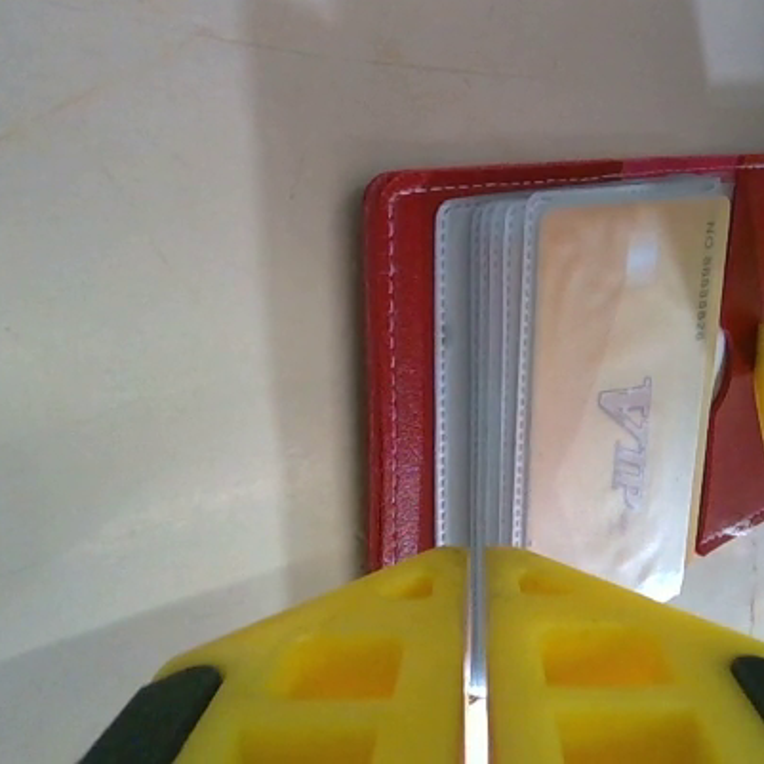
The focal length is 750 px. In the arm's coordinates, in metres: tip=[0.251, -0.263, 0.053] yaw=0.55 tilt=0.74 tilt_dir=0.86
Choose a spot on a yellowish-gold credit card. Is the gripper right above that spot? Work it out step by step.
Yellowish-gold credit card: at (627, 404)
Where the gripper would land: (329, 485)
Gap right in the image ≈ 0.056 m
Gap up in the image ≈ 0.003 m
Image right, in the arm's axes = (cos(yaw), sin(yaw)) = (cos(0.55), sin(0.55)) = (0.853, 0.523)
Image up, in the arm's axes = (-sin(yaw), cos(yaw)) = (-0.523, 0.853)
Move = gap right · image right + gap up · image up = 0.056 · (0.853, 0.523) + 0.003 · (-0.523, 0.853) = (0.046, 0.032) m
Goal = tip + move = (0.251, -0.263) + (0.046, 0.032) = (0.297, -0.231) m
Distance to move = √(0.046² + 0.032²) = 0.056 m
Lined up (within 0.02 m)? 0.056 ≥ 0.02, so no
